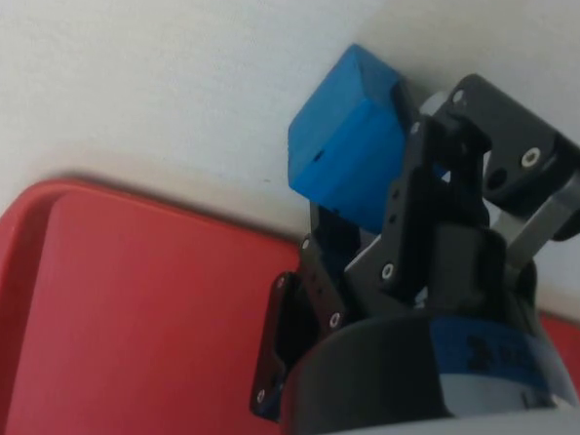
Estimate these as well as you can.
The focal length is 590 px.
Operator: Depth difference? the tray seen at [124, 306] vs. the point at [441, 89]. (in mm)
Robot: 71
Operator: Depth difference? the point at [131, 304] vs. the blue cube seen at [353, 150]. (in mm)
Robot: 120
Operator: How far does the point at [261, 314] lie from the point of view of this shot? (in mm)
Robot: 349
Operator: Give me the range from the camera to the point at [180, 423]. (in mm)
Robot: 407
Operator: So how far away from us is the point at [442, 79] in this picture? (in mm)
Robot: 266
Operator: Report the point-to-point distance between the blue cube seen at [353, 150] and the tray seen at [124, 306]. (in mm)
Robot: 185
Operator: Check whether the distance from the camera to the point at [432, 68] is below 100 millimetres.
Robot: No
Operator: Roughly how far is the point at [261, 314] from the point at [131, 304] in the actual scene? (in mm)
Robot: 75
